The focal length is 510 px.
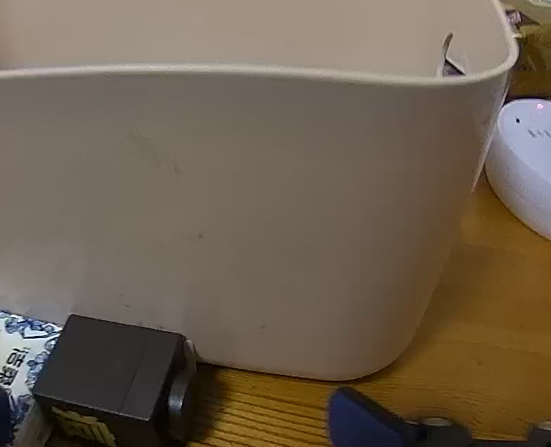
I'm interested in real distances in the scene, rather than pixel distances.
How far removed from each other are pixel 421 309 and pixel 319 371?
3.8cm

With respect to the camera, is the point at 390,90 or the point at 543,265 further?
the point at 543,265

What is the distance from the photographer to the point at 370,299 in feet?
0.45

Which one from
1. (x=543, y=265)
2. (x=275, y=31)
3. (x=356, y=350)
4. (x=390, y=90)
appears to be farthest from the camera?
(x=275, y=31)

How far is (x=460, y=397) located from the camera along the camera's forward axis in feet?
0.57

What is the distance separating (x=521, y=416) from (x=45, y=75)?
183 millimetres

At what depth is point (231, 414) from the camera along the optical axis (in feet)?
0.55

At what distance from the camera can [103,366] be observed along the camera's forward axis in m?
0.14

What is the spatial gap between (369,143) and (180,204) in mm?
45

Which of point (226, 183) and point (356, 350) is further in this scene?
point (356, 350)

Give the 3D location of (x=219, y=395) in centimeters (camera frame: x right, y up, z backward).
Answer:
(-1.8, -5.9, -17.2)

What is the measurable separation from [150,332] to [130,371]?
15mm

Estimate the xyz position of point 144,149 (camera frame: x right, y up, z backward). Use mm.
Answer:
(-27, 16, -107)

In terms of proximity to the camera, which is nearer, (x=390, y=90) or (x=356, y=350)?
(x=390, y=90)

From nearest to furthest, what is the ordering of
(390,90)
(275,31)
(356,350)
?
(390,90)
(356,350)
(275,31)

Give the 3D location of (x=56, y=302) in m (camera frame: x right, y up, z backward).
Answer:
(-0.070, -0.025, -0.157)

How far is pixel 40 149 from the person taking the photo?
0.362ft

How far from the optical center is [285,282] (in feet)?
0.44

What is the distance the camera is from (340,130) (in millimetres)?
99

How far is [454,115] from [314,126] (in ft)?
0.09

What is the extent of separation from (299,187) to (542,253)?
0.18 m

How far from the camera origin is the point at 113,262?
136 mm

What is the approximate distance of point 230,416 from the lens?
16.6 centimetres
